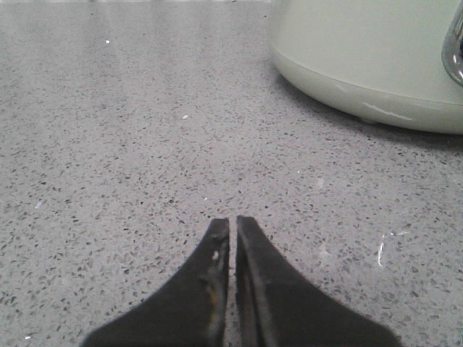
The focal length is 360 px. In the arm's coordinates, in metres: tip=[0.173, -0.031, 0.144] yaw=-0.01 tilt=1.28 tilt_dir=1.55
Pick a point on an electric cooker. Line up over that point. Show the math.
Electric cooker: at (376, 65)
Going straight down, the gripper lands at: (222, 325)
Offset right in the image ≈ 0.090 m
Offset up in the image ≈ 0.138 m
Image right, in the arm's axes = (cos(yaw), sin(yaw)) = (cos(-0.01), sin(-0.01)) = (1.000, -0.010)
Image up, in the arm's axes = (-sin(yaw), cos(yaw)) = (0.010, 1.000)
Move = offset right · image right + offset up · image up = 0.090 · (1.000, -0.010) + 0.138 · (0.010, 1.000) = (0.091, 0.137) m
Goal = tip + move = (0.173, -0.031) + (0.091, 0.137) = (0.264, 0.106) m
Length of the move = √(0.091² + 0.137²) = 0.164 m
Lined up to begin with (within 0.02 m)? 0.164 ≥ 0.02, so no
